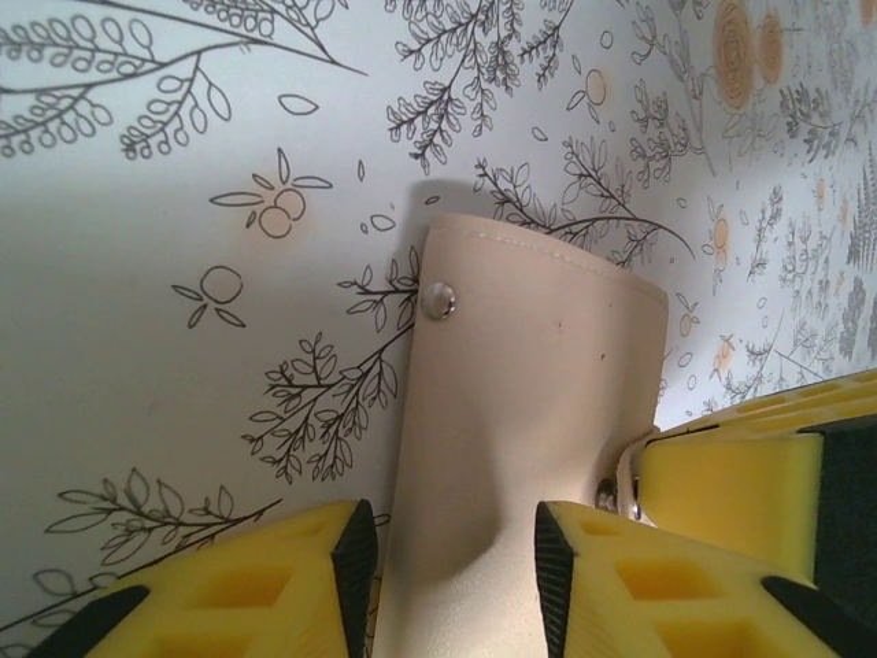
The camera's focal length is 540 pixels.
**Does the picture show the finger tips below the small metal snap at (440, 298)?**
Yes

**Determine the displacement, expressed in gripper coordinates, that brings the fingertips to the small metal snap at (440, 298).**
Left by 0.2 centimetres, up by 3.6 centimetres, forward by 1.7 centimetres

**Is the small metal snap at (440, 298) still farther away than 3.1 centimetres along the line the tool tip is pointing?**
No

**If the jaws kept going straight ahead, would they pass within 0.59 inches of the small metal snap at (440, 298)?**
No

